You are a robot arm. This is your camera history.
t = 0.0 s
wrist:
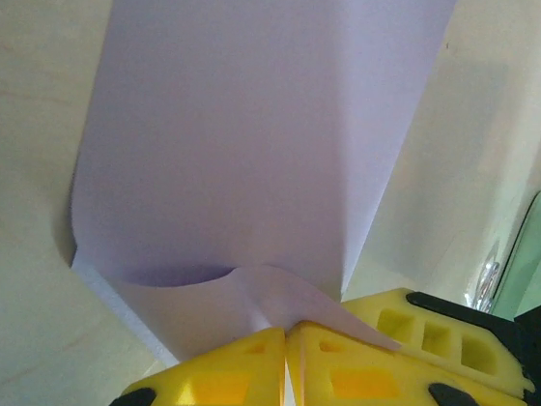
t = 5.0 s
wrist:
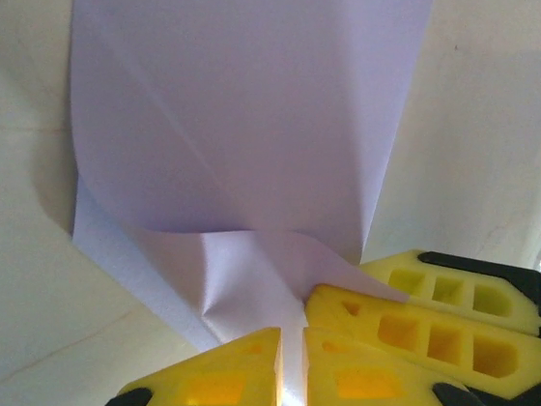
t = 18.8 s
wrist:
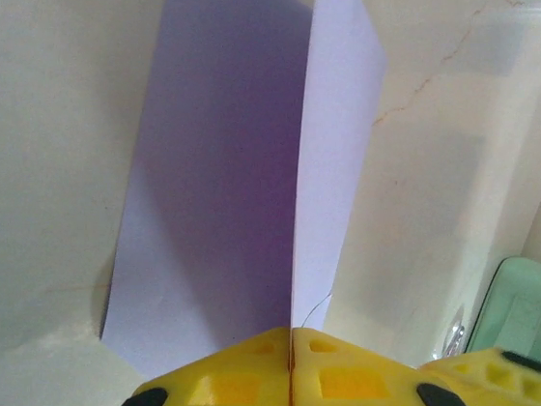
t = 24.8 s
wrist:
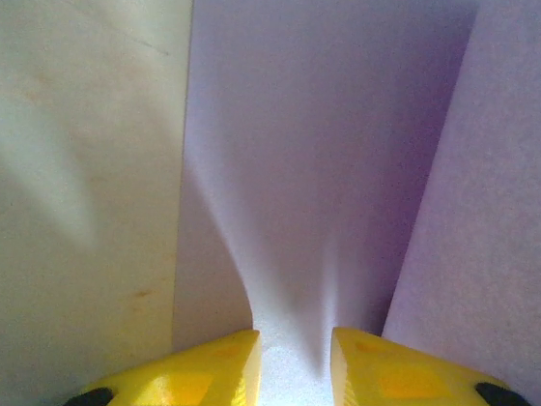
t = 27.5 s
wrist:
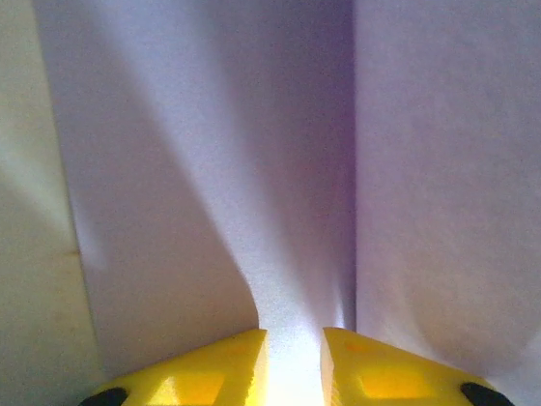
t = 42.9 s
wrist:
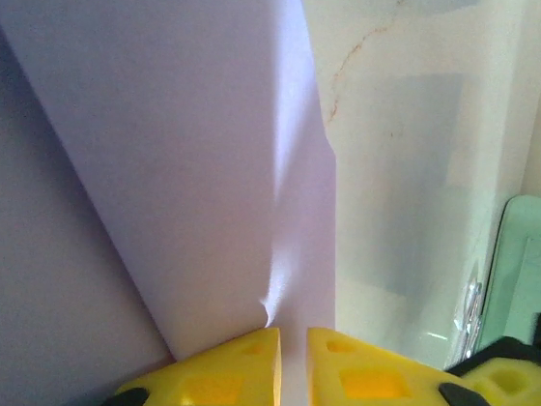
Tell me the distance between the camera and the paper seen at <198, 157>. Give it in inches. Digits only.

2.8

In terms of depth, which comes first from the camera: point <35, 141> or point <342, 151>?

point <35, 141>

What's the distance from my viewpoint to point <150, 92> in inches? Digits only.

2.4

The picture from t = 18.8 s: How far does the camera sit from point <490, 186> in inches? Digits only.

12.7

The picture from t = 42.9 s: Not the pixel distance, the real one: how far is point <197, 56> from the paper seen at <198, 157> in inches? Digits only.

0.7

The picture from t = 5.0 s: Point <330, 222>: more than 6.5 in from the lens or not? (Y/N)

N.

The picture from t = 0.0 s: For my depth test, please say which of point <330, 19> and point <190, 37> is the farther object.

point <330, 19>

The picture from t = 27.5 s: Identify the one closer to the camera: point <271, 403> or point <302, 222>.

point <302, 222>

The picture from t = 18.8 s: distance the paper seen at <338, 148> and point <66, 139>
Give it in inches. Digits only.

3.7

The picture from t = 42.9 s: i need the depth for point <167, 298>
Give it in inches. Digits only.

2.8

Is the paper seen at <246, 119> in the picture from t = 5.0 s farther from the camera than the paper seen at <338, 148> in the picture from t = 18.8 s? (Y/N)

N.

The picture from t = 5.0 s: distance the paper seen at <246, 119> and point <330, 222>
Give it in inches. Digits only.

1.9

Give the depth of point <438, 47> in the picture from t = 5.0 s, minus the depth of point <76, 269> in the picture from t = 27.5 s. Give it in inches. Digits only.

3.2

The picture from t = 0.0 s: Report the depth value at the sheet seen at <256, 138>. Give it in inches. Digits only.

3.3

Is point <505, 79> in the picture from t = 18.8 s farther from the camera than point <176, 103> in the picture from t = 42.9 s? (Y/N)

Y.

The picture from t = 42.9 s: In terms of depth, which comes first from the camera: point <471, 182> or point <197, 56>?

point <197, 56>

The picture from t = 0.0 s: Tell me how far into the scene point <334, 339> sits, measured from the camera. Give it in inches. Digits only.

3.2

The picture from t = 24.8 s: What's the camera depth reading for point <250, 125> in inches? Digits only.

2.6

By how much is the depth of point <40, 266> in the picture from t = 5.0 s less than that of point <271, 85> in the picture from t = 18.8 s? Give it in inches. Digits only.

1.4

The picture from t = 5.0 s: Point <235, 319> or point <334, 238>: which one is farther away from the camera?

point <334, 238>

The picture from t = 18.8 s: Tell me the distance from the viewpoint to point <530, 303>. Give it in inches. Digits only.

16.9

